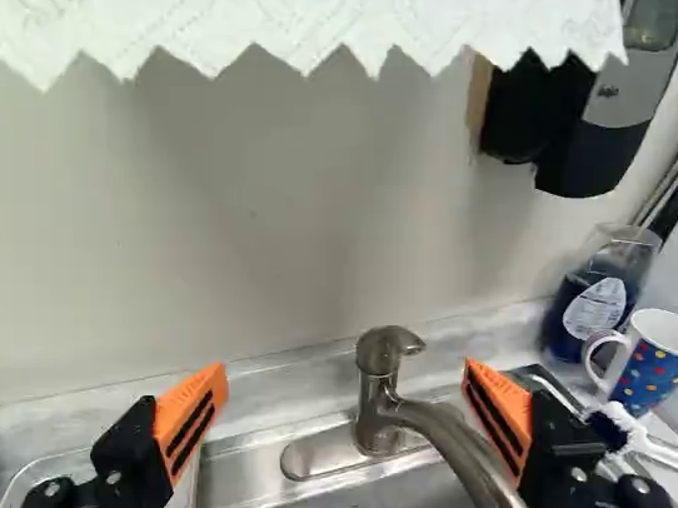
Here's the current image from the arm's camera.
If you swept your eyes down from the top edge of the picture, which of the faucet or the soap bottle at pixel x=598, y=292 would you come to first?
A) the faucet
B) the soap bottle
B
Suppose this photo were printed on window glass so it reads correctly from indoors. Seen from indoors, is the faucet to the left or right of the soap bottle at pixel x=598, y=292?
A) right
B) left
B
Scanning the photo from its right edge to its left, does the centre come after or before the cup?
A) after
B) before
A
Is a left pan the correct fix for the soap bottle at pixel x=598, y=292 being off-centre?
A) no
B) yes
A
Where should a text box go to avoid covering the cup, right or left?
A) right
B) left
B
